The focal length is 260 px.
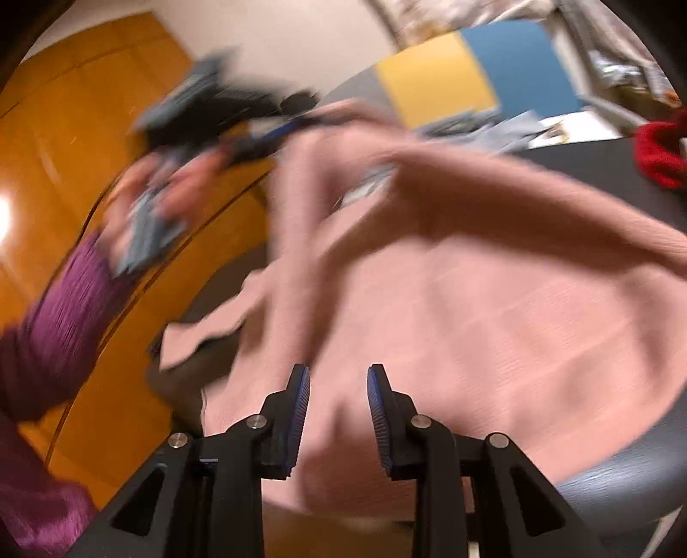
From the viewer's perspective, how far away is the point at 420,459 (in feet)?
0.208

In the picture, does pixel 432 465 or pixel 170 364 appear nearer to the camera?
pixel 432 465

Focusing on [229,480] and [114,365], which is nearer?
[229,480]

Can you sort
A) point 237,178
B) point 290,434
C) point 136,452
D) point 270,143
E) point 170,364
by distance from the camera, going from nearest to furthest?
point 290,434 → point 270,143 → point 170,364 → point 136,452 → point 237,178

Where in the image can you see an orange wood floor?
[65,129]

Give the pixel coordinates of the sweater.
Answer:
(494, 326)

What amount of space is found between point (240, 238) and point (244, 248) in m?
0.058

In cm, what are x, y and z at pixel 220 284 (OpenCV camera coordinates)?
(-38.5, -4.6, 81.3)

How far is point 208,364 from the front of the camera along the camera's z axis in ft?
1.478

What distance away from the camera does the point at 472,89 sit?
0.627m

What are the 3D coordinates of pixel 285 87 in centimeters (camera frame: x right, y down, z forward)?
(-27.8, -112.3, 106.2)

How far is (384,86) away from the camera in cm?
77.9

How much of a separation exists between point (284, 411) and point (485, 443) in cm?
6.9

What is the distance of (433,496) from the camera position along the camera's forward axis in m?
0.047

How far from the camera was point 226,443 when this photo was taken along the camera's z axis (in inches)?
2.60

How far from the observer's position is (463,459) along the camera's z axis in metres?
0.061

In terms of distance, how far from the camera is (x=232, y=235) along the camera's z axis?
1.233 metres

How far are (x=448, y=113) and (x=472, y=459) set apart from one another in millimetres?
1054

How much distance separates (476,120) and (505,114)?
0.139 meters
